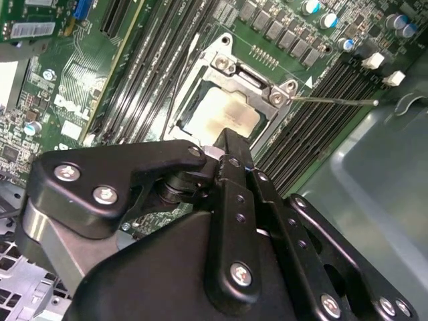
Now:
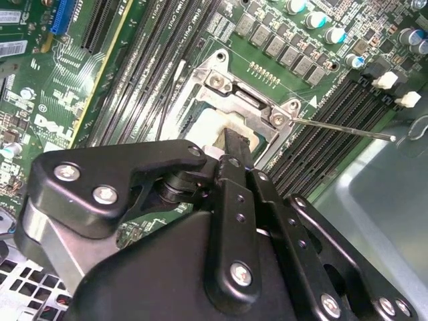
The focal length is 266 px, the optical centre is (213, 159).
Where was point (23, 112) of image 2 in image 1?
[44, 93]
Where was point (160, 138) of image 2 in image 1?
[170, 120]
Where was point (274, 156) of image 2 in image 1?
[273, 133]
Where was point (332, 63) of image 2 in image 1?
[326, 46]
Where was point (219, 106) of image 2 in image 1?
[224, 85]
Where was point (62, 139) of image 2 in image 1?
[79, 118]
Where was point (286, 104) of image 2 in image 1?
[284, 84]
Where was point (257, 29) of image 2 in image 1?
[258, 15]
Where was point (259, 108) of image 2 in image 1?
[260, 87]
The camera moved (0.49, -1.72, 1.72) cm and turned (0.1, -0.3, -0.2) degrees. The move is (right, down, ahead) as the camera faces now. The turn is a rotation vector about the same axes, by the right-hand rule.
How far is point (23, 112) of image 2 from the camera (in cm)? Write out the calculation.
Match in image 1: (44, 93)
Lens distortion: small
Without the rotation = (44, 93) rotated by (-0.1, 0.3, 0.2) degrees = (46, 93)
Disparity in x = 46 - 23 = 23 px
Pixels from centre = 46 - 213 = -167 px
Depth = (focal length * move right - pixels from centre * move ahead) / disparity = (266 * 0.49 - (-167) * 1.72) / 23 = (130.34 - (-287.24)) / 23 = 417.58 / 23 = 18.2 cm
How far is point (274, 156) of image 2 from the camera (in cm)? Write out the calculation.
Match in image 1: (273, 133)
Lens distortion: small
Without the rotation = (273, 133) rotated by (-0.1, 0.3, 0.2) degrees = (275, 134)
Disparity in y = 134 - 156 = -22 px
Pixels from centre = 134 - 159 = -25 px
Depth = (focal length * move down - pixels from centre * move ahead) / disparity = (266 * (-1.72) - (-25) * 1.72) / (-22) = (-457.52 - (-43)) / (-22) = -414.52 / (-22) = 18.8 cm
